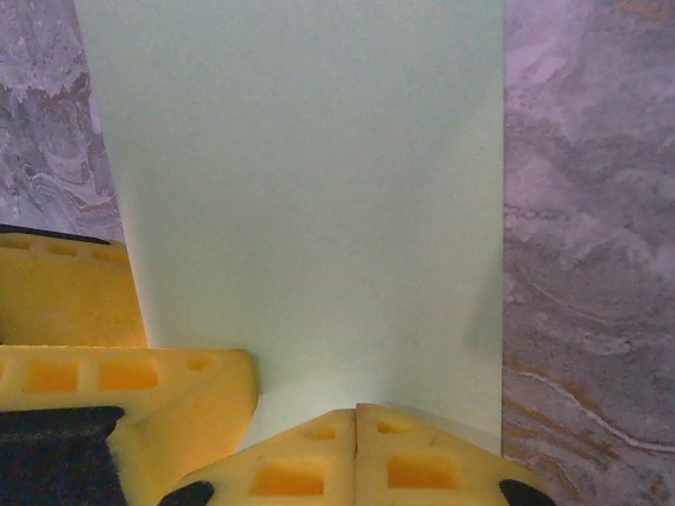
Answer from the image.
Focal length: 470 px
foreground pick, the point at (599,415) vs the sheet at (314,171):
the point at (599,415)
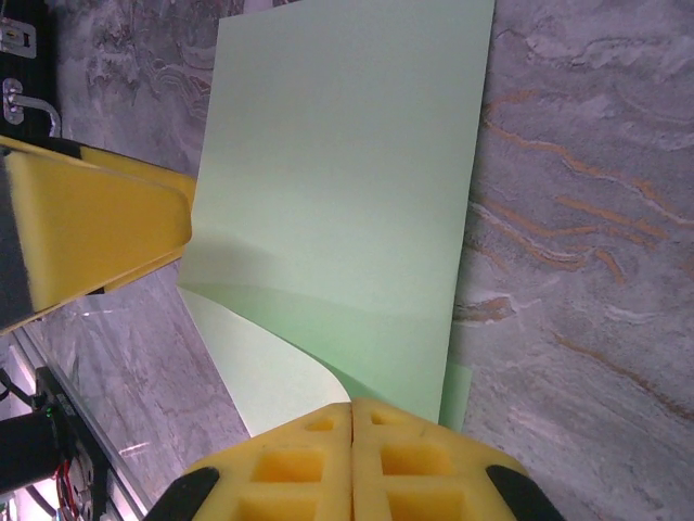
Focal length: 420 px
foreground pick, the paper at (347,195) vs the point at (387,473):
the point at (387,473)
